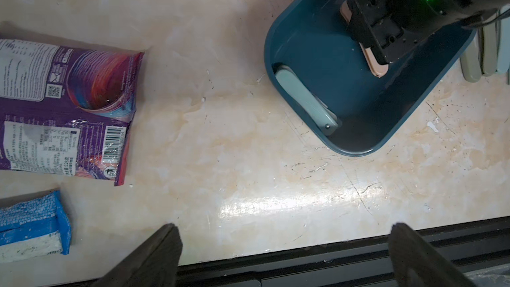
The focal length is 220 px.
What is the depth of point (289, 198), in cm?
28.1
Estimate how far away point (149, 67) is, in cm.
25.7
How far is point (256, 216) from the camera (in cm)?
27.4
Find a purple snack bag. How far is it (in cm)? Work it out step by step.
Location: (47, 99)
Opposite edges: (36, 171), (56, 45)
Span in pixels = √((56 − 36)² + (171 − 45)²) = 128 px
Physical span ≈ 12.0 cm
Distance = focal length × physical span / span in pixels = 220 × 12.0 / 128 = 20.6 cm
